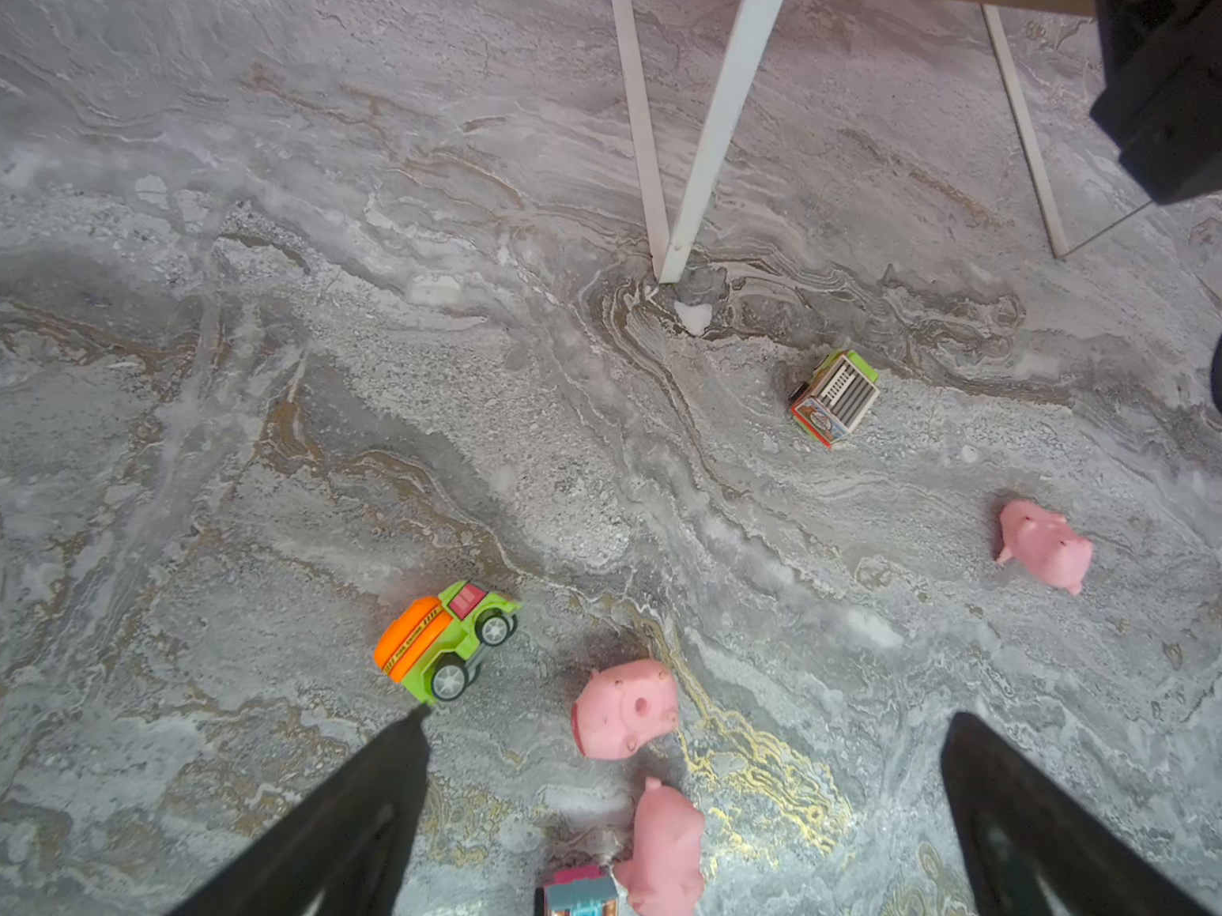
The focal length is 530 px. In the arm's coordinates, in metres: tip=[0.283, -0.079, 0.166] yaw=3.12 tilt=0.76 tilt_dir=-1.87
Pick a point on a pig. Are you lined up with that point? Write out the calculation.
Pig: at (1041, 538)
Spot straight below the gripper: (599, 648)
Offset right in the picture ~ 0.223 m
Offset up in the picture ~ 0.046 m
Picture right, in the arm's axes = (cos(yaw), sin(yaw)) = (cos(3.12), sin(3.12)) = (-1.000, 0.022)
Picture up, in the arm's axes = (-sin(yaw), cos(yaw)) = (-0.022, -1.000)
Move = offset right * picture right + offset up * picture up = 0.223 * (-1.000, 0.022) + 0.046 * (-0.022, -1.000) = (-0.224, -0.041) m
Target = tip + move = (0.283, -0.079) + (-0.224, -0.041) = (0.059, -0.120) m
Length of the move = sqrt((-0.224)**2 + (-0.041)**2) = 0.228 m
Lined up (within 0.02 m)? 0.228 >= 0.02, so no
